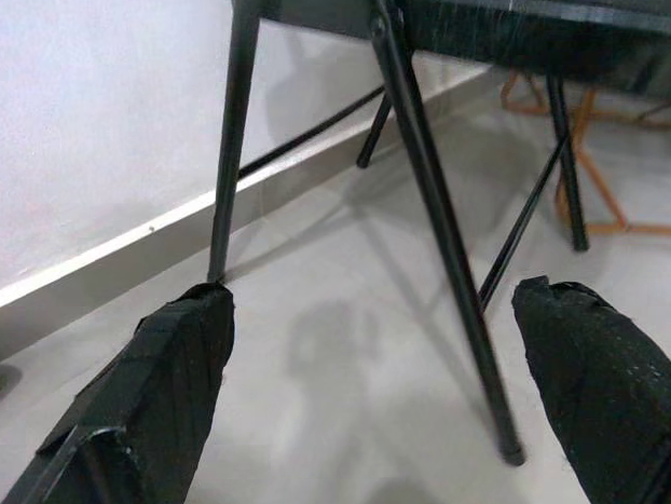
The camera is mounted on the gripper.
Camera distance of the point at (153, 246)?
Options: 35.9cm | 110.0cm | 62.8cm
62.8cm
Depth estimate for the point at (159, 237), please.
Options: 25.8cm | 40.2cm | 97.9cm | 62.8cm
62.8cm
In terms of distance from the camera, by what margin does the point at (136, 133) exceed the point at (601, 340)?
Options: 86.8cm | 46.5cm | 24.9cm
46.5cm
How much farther into the scene does the point at (115, 174) lie than the point at (289, 437)?
Options: 4.3cm | 7.2cm
7.2cm
How far do you reckon the point at (601, 340) is from the point at (115, 174)?
Options: 122.6cm | 58.6cm
58.6cm
From where this photo was taken, how far away is the point at (368, 215)?
Options: 44.7cm | 78.8cm
78.8cm
Give me the direct distance from the point at (368, 215) to the point at (159, 237).
Options: 137.8cm | 69.9cm | 35.5cm
35.5cm
What is the distance between the point at (289, 437) and the point at (153, 246), measured point to point?
Options: 33.5cm | 73.3cm | 160.3cm
33.5cm
